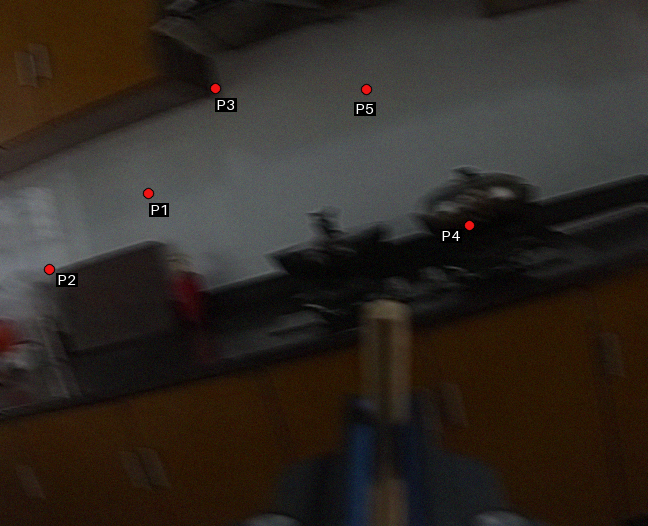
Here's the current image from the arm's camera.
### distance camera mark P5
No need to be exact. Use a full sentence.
The camera is separated from mark P5 by 184 centimeters.

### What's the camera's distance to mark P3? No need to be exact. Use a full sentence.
Mark P3 is at a depth of 191 centimeters.

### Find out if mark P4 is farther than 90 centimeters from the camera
yes

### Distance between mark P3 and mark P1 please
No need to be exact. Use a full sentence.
The Euclidean distance from mark P3 to mark P1 measures 41 centimeters.

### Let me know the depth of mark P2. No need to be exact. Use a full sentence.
From the lens, mark P2 is about 208 centimeters away.

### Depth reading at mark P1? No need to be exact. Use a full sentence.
Looking through the camera, mark P1 is about 198 centimeters away.

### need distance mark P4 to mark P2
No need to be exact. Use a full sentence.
Measured point to point, mark P4 and mark P2 are 149 centimeters apart.

